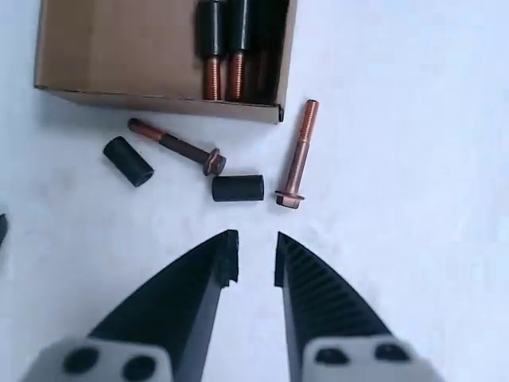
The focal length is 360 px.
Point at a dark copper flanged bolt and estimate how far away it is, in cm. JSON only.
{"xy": [172, 146], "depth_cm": 25.1}
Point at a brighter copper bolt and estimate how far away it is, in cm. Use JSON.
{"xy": [297, 152], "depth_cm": 24.7}
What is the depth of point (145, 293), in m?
0.10
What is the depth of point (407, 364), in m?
0.07
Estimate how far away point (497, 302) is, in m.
0.24
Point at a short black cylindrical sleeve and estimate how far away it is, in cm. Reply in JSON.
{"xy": [127, 161], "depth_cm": 24.8}
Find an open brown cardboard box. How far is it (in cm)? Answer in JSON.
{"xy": [120, 47], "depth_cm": 26.3}
